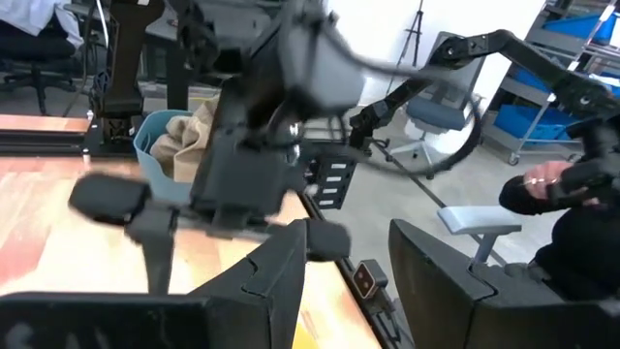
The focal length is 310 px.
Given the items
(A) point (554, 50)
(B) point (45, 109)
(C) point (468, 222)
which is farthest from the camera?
(A) point (554, 50)

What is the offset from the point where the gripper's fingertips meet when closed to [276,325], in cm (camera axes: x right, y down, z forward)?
(-1.8, 1.2, -4.3)

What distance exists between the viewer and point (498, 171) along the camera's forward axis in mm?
3302

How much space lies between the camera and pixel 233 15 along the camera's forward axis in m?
0.222

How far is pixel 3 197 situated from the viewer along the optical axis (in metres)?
0.505

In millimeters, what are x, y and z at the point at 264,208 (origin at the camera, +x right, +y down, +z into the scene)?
(-29, 19, 193)

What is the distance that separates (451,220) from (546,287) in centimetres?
26.0

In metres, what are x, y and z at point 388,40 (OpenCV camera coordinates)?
(0.810, -1.464, 3.322)

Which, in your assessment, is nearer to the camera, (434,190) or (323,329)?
(323,329)

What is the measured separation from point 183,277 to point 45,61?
3.062 metres

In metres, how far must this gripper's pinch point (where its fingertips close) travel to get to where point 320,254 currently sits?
0.130

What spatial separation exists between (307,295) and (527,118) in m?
3.604

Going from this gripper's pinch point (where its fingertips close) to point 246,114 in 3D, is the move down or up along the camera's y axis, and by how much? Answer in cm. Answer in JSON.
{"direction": "up", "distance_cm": 6.0}

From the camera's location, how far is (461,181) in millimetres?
2885

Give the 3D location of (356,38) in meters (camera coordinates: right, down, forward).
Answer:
(0.453, -1.462, 3.275)

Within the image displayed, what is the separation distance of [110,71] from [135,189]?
438mm

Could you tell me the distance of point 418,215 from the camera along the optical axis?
7.526 feet

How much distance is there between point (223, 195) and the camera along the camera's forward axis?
0.193 meters

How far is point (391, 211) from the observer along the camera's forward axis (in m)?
2.257

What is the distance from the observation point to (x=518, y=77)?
326.0cm

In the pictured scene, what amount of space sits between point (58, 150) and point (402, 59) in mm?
3415

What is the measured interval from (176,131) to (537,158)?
164.68 inches

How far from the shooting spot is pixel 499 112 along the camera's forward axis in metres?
3.455

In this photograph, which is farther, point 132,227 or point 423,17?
point 423,17

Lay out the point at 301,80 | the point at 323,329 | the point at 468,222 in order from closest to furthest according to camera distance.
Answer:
the point at 301,80
the point at 323,329
the point at 468,222

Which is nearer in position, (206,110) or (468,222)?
(206,110)

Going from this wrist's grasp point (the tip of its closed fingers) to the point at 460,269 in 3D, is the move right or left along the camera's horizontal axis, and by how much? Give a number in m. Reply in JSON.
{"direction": "right", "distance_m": 0.022}
